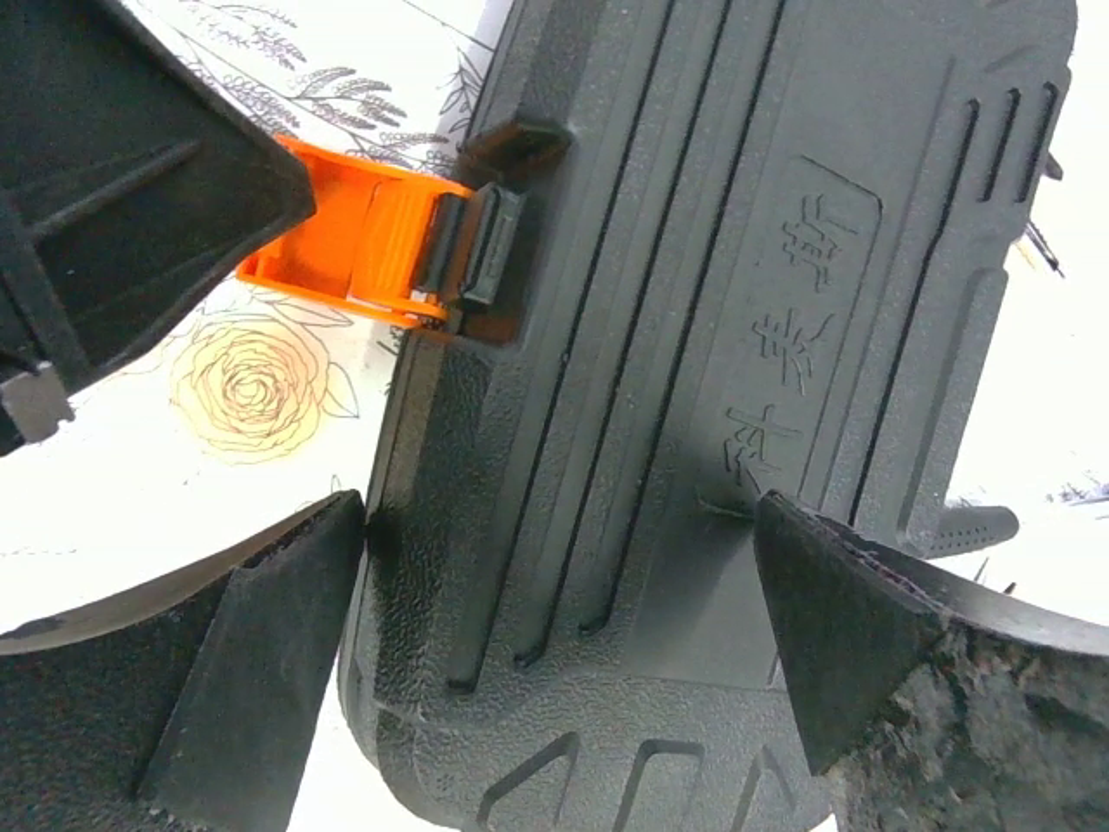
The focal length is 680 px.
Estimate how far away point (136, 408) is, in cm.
16.4
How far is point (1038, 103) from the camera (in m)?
0.171
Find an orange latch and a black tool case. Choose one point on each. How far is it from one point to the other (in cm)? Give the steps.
Orange latch: pixel (349, 259), depth ≈ 16.2 cm
Black tool case: pixel (780, 191), depth ≈ 14.5 cm
Gap across the image ≈ 9.8 cm
Depth gap = 16.2 − 14.5 = 1.7 cm
Distance = √(gap across the image² + depth gap²) = √(9.8² + 1.7²) = 9.9 cm
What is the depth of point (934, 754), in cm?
7.7
